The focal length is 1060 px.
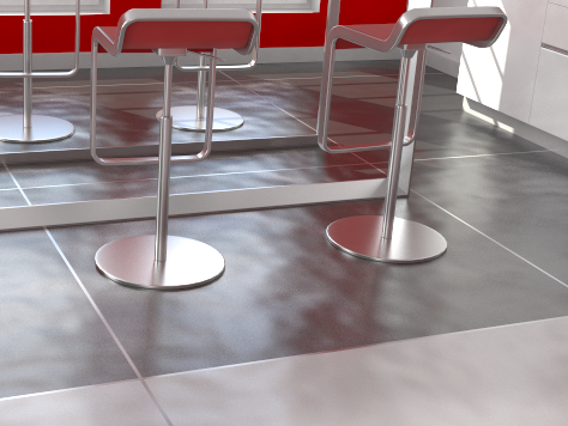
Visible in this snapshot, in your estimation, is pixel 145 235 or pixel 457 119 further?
pixel 457 119

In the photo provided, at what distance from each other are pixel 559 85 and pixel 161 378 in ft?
9.18

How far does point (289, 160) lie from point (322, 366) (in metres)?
1.80

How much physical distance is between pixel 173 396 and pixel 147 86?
3.17 m

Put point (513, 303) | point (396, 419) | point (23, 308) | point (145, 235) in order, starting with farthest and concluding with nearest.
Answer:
point (145, 235), point (513, 303), point (23, 308), point (396, 419)

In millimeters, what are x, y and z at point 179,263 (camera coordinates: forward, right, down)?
(3373, -334, 162)

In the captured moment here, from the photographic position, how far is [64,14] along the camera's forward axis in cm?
571

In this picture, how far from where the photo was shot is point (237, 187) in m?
4.15

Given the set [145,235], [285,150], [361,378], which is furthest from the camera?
[285,150]

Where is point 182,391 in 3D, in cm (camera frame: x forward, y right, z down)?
(265, -25, 45)

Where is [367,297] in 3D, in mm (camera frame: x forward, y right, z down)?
(3279, 254, 258)

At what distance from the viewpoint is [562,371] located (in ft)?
9.61

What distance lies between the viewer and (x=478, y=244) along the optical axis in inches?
149

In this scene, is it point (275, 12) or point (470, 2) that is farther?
point (275, 12)

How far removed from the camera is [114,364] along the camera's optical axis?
276 cm

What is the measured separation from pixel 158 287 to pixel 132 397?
2.10 feet

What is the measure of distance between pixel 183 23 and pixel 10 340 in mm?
989

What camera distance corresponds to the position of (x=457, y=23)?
10.9 feet

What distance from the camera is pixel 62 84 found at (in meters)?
5.48

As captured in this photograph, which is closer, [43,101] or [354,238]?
[354,238]

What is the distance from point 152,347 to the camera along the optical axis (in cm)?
286

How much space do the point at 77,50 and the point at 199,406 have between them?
2262 millimetres

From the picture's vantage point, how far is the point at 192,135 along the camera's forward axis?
4.77 meters
